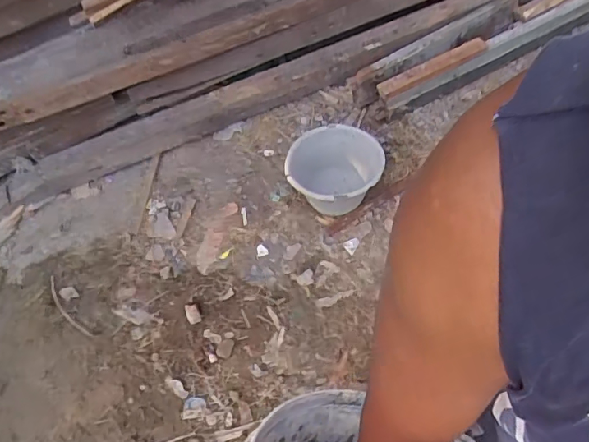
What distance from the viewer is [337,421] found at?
1.831 feet

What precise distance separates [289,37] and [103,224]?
0.957 metres

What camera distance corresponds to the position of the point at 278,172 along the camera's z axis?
1795mm

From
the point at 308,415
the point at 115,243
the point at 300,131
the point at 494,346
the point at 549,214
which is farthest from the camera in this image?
the point at 300,131

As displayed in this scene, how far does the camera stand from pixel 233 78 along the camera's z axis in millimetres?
1820

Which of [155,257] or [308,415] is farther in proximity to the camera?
[155,257]

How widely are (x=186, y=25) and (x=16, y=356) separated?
4.015 ft

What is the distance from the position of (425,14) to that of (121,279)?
154.9 centimetres

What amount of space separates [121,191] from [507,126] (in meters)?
1.719

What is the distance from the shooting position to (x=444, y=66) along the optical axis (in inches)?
75.73

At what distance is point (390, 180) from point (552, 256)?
1.600 m

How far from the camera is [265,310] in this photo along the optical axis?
1.564 meters

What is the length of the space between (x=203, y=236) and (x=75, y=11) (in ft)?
2.578

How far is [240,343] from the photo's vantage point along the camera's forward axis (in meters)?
1.519

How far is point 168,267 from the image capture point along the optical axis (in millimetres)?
1616

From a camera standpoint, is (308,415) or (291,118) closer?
(308,415)

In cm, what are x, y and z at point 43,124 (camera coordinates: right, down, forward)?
(-83.3, -32.1, 167.0)

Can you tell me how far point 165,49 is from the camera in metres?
1.718

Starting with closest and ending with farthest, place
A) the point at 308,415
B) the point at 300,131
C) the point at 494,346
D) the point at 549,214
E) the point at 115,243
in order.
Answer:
the point at 549,214
the point at 494,346
the point at 308,415
the point at 115,243
the point at 300,131

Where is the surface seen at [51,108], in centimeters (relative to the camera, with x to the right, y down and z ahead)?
(-74.3, -34.2, 153.4)

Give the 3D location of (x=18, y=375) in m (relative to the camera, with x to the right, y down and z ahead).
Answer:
(-0.827, 0.464, 1.505)

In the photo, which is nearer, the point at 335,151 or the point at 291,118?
the point at 335,151

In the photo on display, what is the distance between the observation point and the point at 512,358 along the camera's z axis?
0.829ft
